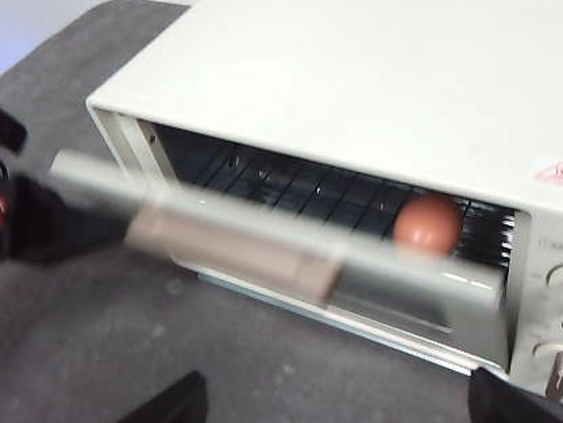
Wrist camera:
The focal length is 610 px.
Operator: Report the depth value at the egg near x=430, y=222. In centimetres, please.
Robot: Close to 40.4 centimetres.
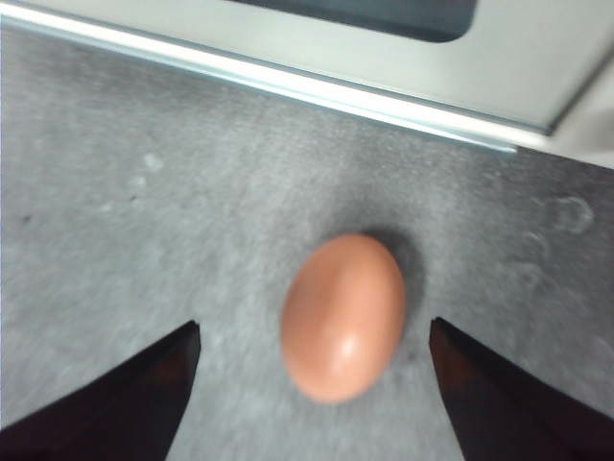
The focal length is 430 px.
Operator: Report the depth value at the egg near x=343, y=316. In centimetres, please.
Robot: Close to 14.6 centimetres.
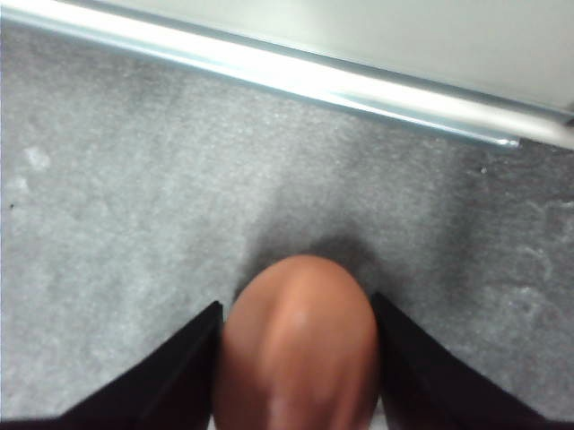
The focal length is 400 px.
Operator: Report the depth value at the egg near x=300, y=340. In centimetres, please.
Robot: Close to 9.2 centimetres.
